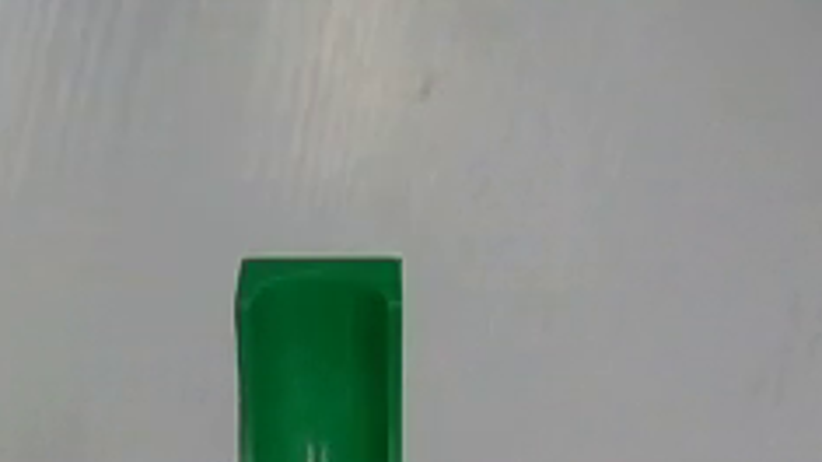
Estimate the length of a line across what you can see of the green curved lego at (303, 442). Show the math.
Actual span ≈ 1.5 cm
Edge pixels: (243, 442), (400, 442)
Span in pixels = 400 - 243 = 157 px
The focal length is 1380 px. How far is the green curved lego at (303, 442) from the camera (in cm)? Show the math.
Distance = focal length × actual span / span in pixels = 1380 × 1.5 / 157 = 13.2 cm
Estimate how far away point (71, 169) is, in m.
0.31
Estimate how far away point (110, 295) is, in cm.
31.5
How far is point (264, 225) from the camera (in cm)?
32.1
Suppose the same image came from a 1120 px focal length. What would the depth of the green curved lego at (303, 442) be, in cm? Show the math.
Distance = focal length × actual span / span in pixels = 1120 × 1.5 / 157 = 10.7 cm
